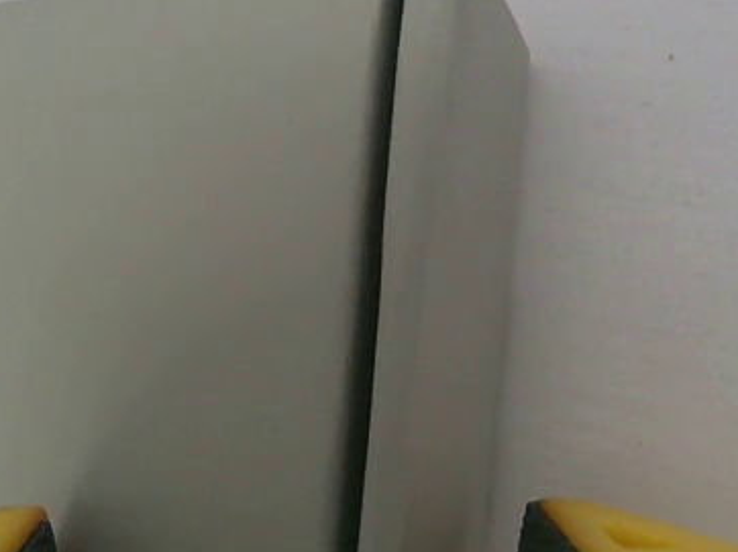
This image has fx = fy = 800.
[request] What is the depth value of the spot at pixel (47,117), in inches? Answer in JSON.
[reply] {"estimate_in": 4}
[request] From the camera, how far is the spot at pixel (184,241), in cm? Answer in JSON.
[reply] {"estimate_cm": 9}
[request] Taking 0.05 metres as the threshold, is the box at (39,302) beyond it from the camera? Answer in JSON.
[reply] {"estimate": true}
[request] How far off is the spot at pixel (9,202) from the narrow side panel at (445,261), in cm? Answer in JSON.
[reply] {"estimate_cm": 6}
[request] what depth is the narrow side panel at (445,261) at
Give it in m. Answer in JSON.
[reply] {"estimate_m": 0.08}
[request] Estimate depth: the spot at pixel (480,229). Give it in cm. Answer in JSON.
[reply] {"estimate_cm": 9}
